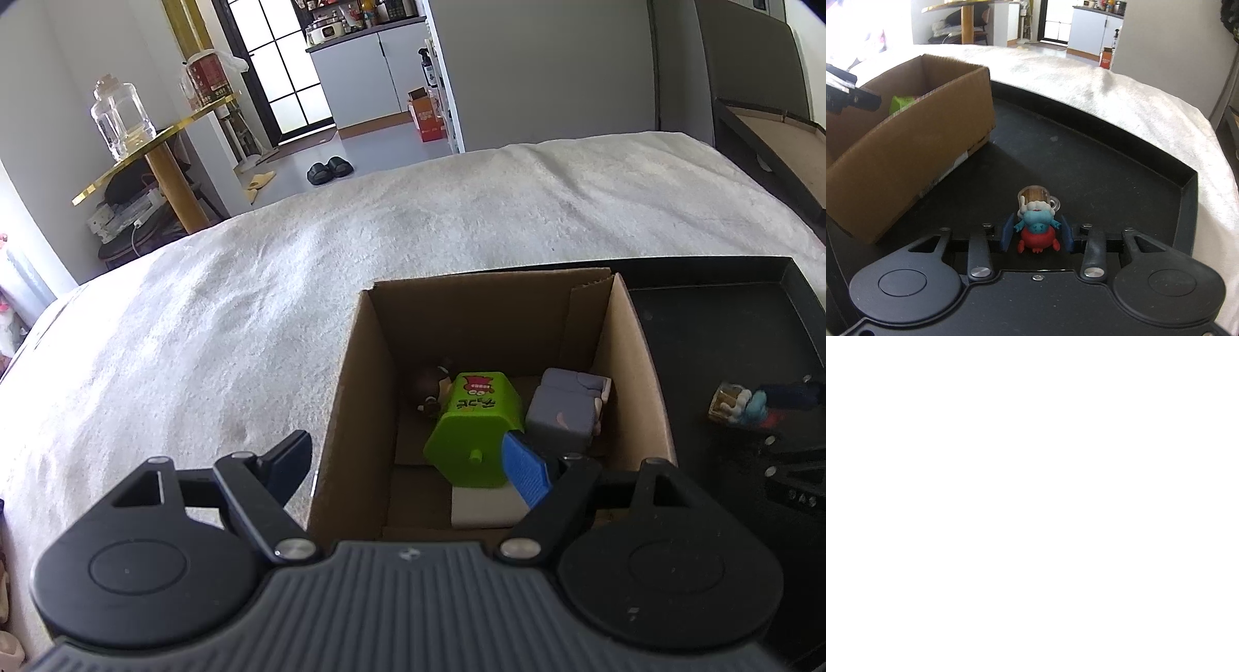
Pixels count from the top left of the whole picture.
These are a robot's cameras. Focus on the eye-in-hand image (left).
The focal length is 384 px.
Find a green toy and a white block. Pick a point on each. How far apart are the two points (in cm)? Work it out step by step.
Green toy: at (471, 423), depth ~ 18.5 cm
White block: at (485, 506), depth ~ 19.5 cm
Offset across the image ~ 5.2 cm
Depth offset = 19.5 - 18.5 = 1.0 cm
Distance = sqrt(offset across the image**2 + depth offset**2) = sqrt(5.2**2 + 1.0**2) = 5.3 cm
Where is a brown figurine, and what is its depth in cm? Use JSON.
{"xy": [432, 388], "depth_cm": 24.5}
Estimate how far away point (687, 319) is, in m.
0.260
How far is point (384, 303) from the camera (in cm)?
23.0
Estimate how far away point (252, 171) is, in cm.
256.9
